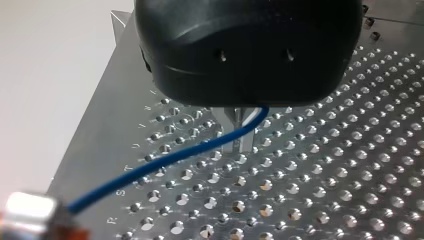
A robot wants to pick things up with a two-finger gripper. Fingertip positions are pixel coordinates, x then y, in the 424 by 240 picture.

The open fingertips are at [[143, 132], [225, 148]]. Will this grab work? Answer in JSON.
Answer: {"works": false, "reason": "finger_hits_object"}

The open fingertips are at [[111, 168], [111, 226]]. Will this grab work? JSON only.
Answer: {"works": false, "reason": "slips"}

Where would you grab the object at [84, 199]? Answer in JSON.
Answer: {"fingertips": [[116, 125], [253, 155]]}

